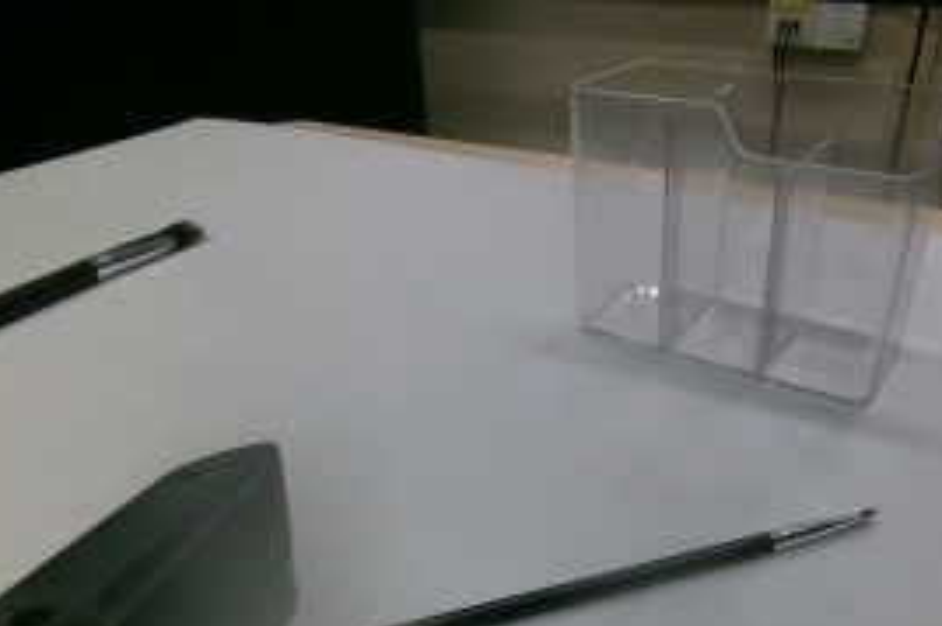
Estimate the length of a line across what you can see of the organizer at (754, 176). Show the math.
Real span ≈ 11.5 cm
Edge pixels: (739, 368), (767, 75)
Span in pixels = √((767 - 739)² + (368 - 75)²) = 294 px
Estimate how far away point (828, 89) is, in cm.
28.5
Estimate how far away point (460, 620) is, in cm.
20.2
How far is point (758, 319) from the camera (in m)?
0.28
